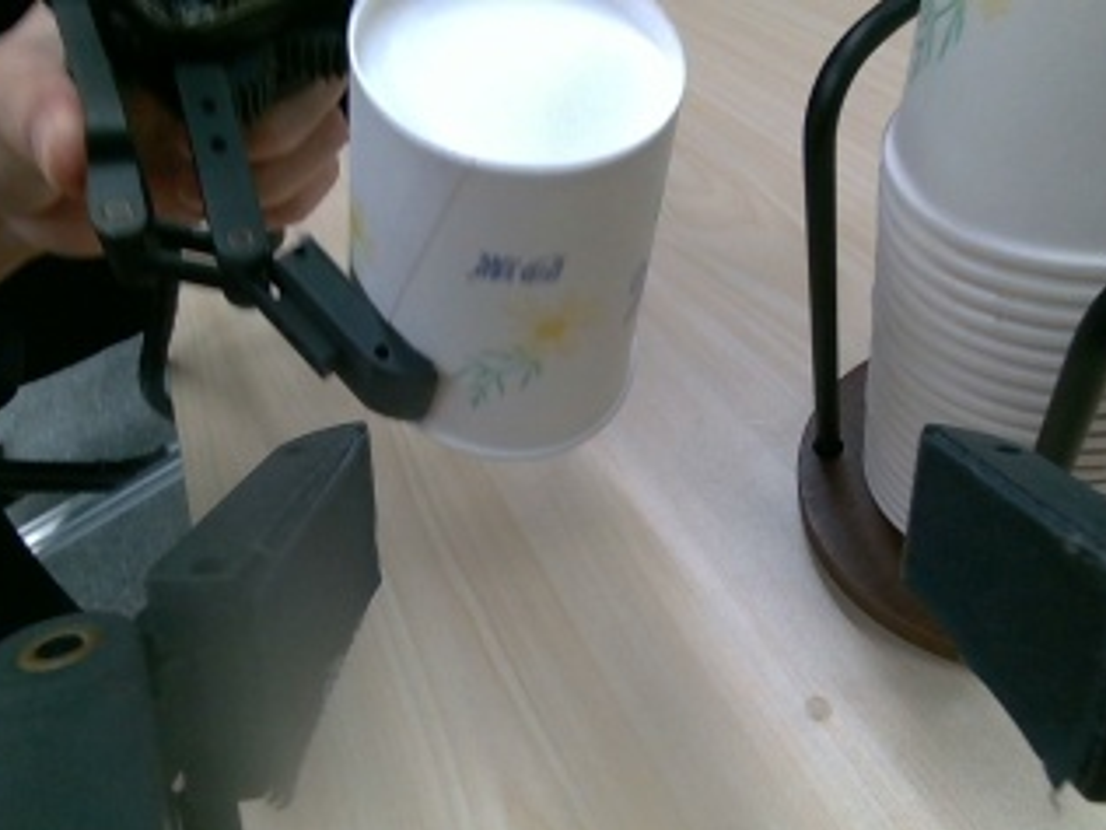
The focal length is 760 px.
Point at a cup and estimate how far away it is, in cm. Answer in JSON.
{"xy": [519, 96], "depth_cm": 11.6}
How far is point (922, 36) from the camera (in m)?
0.126
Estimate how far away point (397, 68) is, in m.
0.116
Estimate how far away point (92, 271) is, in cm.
129.6
